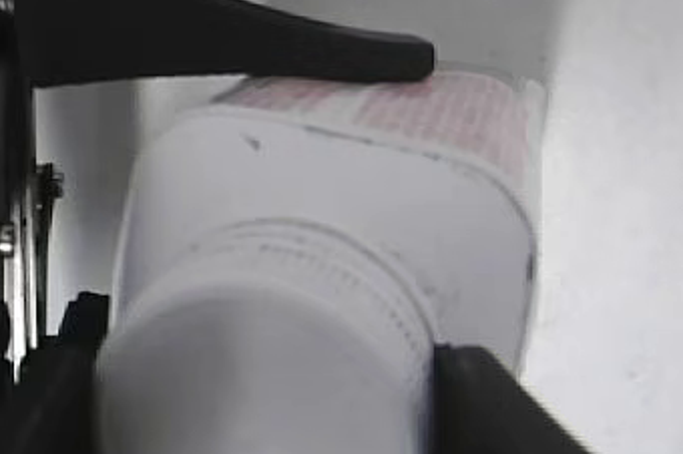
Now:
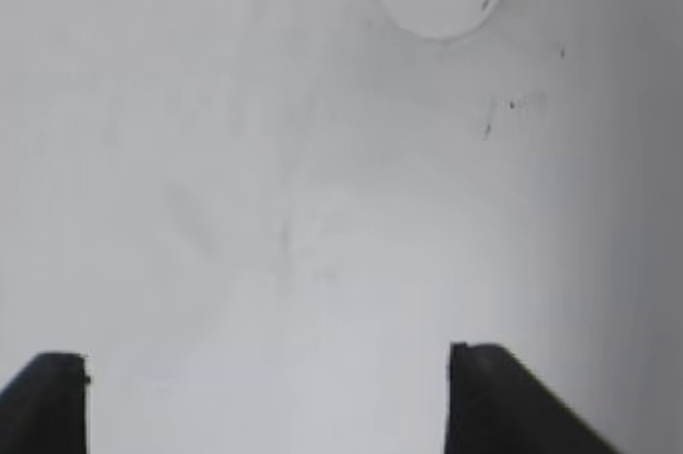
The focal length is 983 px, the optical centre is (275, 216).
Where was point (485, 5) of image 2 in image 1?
out of view
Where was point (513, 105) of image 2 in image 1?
out of view
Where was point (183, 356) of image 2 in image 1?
out of view
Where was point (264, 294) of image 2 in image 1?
out of view
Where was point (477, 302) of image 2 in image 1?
out of view
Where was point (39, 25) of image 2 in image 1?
out of view
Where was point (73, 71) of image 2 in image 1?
out of view
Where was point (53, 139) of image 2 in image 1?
out of view
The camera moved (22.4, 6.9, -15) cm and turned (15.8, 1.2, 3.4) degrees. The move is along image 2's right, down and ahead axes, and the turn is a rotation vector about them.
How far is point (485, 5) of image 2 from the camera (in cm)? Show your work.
Same point in image 1: out of view, so can't triangulate
Depth by eye ≈ 30.4 cm
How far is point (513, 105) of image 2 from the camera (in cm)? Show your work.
Same point in image 1: out of view, so can't triangulate
Depth by eye ≈ 30.9 cm
